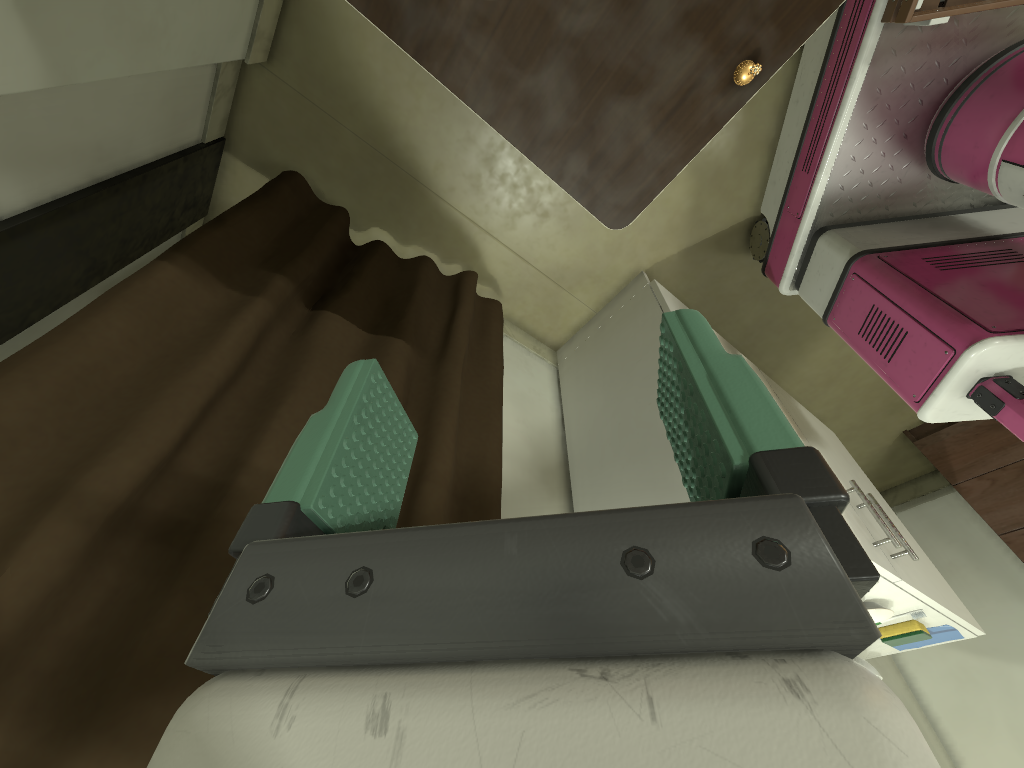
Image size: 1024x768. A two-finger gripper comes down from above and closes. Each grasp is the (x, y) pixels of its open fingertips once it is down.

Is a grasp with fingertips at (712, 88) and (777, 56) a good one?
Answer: Yes

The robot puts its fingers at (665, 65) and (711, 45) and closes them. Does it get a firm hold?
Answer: No

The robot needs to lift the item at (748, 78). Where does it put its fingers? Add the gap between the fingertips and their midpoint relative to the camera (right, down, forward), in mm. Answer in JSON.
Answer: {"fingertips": [[720, 80], [767, 65]], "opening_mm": 36, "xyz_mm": [195, -261, 340]}

